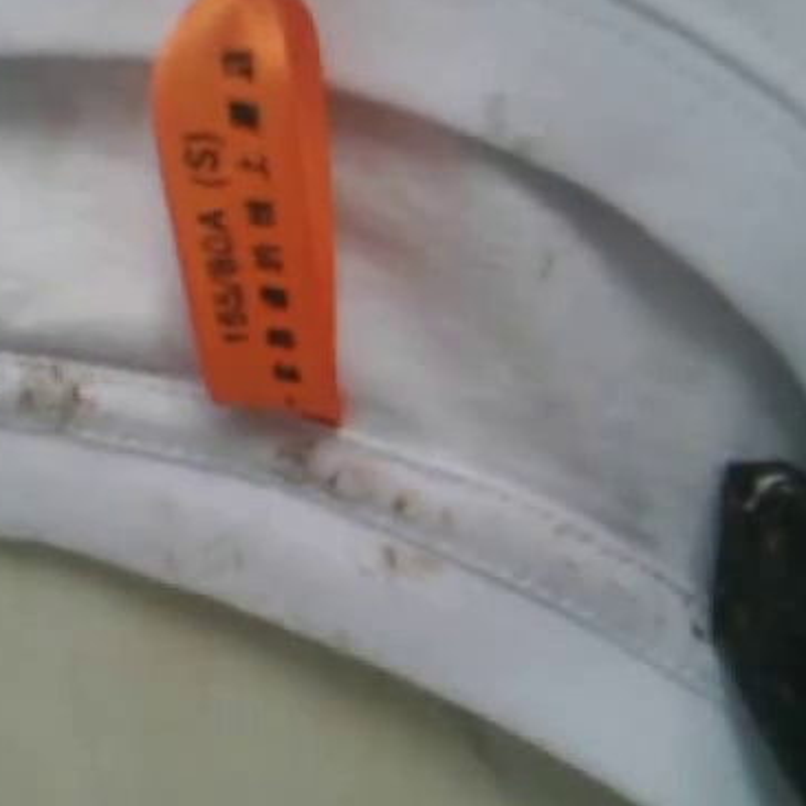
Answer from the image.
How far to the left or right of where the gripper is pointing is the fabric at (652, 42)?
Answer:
Right: 3.3 centimeters.
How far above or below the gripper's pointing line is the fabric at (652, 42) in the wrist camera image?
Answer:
Up: 5.6 centimeters.
